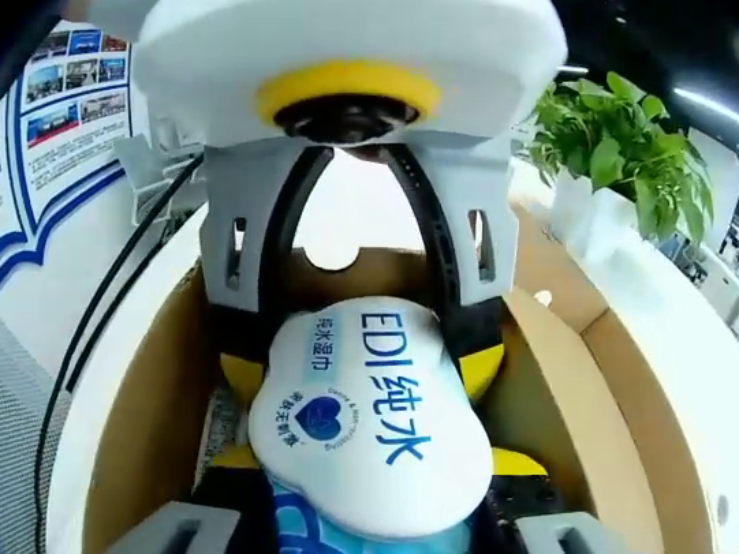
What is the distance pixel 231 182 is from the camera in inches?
3.26

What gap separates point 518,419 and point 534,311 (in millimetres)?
68

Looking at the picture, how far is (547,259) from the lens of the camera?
161 millimetres

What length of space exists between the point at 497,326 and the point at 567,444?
53mm

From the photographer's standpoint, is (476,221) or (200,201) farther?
(200,201)

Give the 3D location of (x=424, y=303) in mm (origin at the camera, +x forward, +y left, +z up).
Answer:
(158, -30, -15)

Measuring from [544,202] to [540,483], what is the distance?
69.9cm

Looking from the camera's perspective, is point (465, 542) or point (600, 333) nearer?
point (465, 542)

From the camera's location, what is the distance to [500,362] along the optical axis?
111 millimetres

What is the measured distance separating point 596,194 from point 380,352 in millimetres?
418

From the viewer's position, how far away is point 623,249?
0.463 meters

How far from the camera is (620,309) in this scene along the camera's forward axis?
27.4cm

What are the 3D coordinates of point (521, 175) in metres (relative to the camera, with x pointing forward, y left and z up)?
(0.810, -0.485, 0.347)

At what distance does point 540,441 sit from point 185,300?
163 mm

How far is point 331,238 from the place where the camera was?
34.8 centimetres

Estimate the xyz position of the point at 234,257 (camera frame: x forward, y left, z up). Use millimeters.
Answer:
(98, 50, 8)

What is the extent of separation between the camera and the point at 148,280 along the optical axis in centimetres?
26.5

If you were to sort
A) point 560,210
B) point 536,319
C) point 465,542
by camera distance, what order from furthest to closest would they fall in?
point 560,210 → point 536,319 → point 465,542

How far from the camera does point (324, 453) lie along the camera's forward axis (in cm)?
6.7

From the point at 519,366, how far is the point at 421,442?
0.056 m

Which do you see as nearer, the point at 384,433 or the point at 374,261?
the point at 384,433

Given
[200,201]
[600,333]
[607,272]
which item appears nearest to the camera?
[600,333]

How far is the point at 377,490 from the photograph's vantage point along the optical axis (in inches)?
2.24
